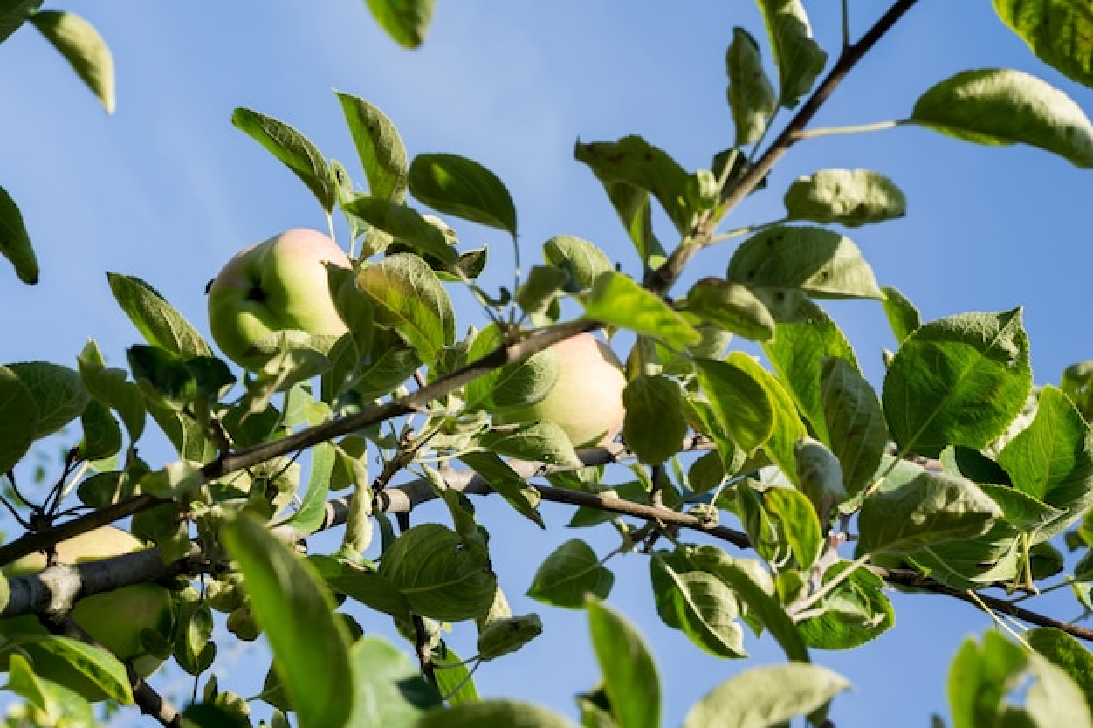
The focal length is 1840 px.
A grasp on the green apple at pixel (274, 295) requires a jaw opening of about 8.1 centimeters.
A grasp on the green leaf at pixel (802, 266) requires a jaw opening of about 3.7 centimeters.
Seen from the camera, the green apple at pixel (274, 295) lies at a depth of 95.8 centimeters.
